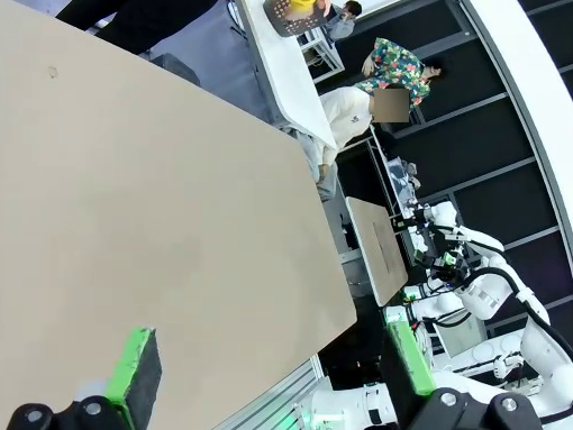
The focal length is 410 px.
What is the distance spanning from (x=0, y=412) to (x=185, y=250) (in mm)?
359

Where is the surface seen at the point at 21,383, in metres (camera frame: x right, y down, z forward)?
(-0.237, 0.151, 0.290)

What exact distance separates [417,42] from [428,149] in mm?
1342

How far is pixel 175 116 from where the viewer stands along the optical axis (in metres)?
0.680

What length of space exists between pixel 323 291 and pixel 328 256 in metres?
0.149

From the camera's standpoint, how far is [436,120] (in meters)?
4.332

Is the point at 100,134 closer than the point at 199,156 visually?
Yes

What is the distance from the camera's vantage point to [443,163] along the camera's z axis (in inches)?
169.84

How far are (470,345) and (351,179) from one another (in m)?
2.357

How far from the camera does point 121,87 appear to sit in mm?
564

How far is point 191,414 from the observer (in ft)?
1.541

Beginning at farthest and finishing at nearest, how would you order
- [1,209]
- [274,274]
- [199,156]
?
[274,274]
[199,156]
[1,209]

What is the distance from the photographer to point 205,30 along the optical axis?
9.867ft

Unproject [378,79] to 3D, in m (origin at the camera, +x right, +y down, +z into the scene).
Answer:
(0.743, -1.097, 3.119)

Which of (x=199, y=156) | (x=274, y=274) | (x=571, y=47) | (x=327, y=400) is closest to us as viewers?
(x=199, y=156)

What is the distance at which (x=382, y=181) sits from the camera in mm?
4391

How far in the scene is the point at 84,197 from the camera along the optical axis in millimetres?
440

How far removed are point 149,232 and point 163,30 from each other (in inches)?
34.84

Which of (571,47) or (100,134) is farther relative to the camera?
(571,47)

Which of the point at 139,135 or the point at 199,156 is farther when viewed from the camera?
the point at 199,156

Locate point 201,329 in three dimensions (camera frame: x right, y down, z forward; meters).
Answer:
(-0.120, 0.162, 0.553)

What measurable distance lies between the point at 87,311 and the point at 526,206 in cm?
448.0

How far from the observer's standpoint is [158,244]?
536mm
